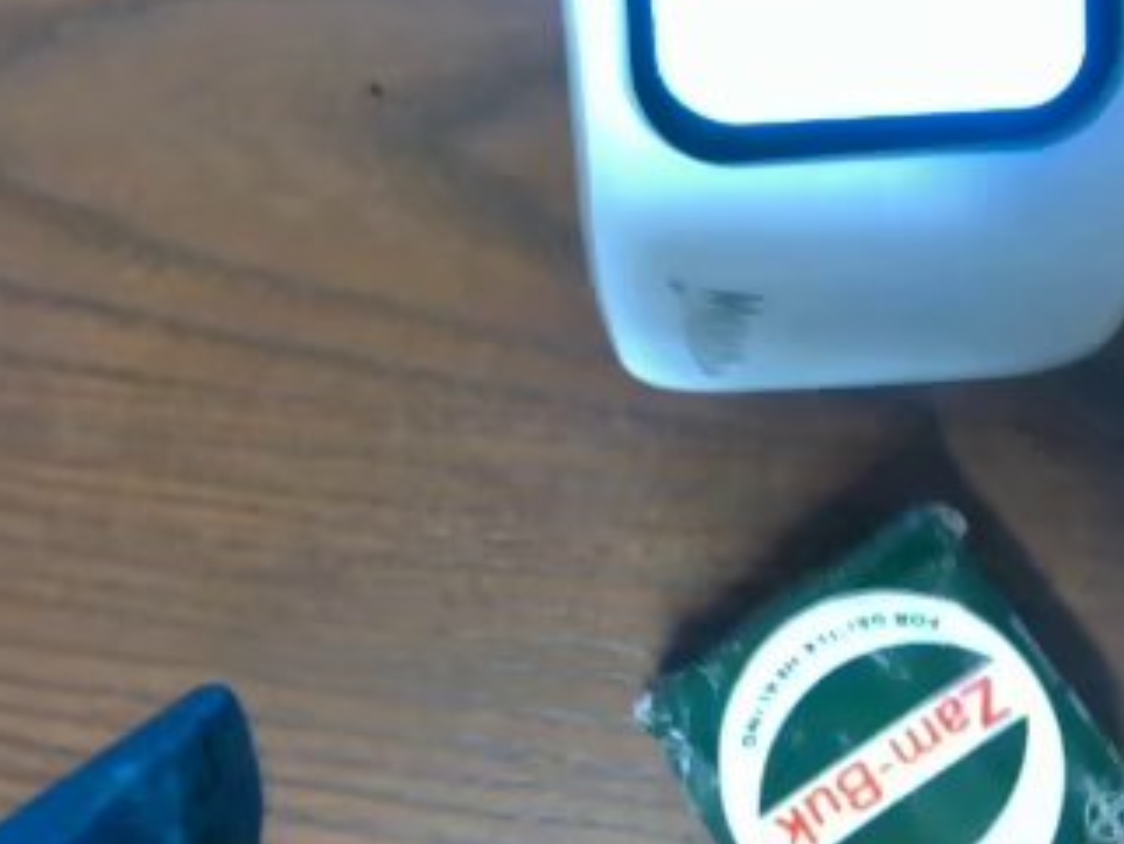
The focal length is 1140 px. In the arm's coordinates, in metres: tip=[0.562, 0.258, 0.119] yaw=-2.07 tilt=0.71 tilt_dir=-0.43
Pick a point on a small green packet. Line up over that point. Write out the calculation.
Small green packet: pixel (912, 793)
Going straight down, the gripper lands at: (731, 727)
Offset right in the picture ≈ 0.029 m
Offset up in the picture ≈ -0.011 m
Picture right, in the arm's axes = (cos(yaw), sin(yaw)) = (cos(-2.07), sin(-2.07)) = (-0.479, -0.878)
Picture up, in the arm's axes = (-sin(yaw), cos(yaw)) = (0.878, -0.479)
Move = offset right * picture right + offset up * picture up = 0.029 * (-0.479, -0.878) + (-0.011) * (0.878, -0.479) = (-0.024, -0.020) m
New position = tip + move = (0.562, 0.258) + (-0.024, -0.020) = (0.538, 0.238) m
Length of the move = sqrt((-0.024)^2 + (-0.020)^2) = 0.031 m
Lined up before moving (within 0.02 m)? 0.031 >= 0.02, so no
